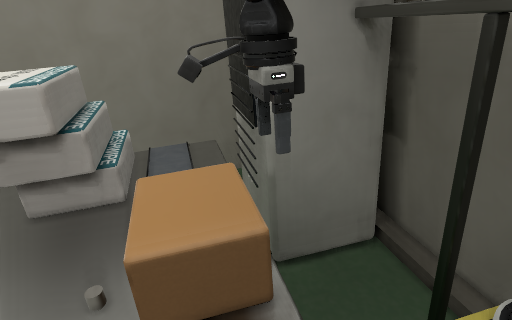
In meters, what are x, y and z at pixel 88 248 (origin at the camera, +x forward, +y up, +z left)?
(0.878, -0.238, 0.450)

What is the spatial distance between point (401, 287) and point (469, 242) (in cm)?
41.9

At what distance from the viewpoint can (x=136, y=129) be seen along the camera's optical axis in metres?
2.931

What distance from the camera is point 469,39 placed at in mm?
1408

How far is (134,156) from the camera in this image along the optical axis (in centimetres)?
144.3

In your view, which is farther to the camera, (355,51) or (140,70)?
(140,70)

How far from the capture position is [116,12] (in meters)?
2.565

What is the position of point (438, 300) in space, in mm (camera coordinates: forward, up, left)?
(1323, -569, -739)

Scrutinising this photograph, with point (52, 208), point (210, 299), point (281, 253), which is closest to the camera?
point (210, 299)

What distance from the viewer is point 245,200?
0.695 m

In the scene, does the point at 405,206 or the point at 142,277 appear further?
the point at 405,206

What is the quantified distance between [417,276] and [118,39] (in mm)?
2707

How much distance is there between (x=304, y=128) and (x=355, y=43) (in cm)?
47.9

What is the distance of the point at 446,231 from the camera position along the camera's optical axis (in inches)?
47.90

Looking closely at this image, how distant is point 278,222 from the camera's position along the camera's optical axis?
6.146 ft

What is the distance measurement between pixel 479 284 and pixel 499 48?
1.182m

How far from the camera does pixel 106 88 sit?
274.5 centimetres

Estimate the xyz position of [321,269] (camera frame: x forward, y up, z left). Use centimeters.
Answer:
(193.0, -64.7, -38.7)

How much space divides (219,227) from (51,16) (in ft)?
8.726

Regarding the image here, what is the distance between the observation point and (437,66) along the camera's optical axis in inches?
62.99

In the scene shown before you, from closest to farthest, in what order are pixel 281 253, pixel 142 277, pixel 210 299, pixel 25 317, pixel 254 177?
pixel 142 277
pixel 210 299
pixel 25 317
pixel 281 253
pixel 254 177

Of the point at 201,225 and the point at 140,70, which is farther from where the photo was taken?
the point at 140,70

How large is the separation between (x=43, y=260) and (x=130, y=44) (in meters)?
2.239
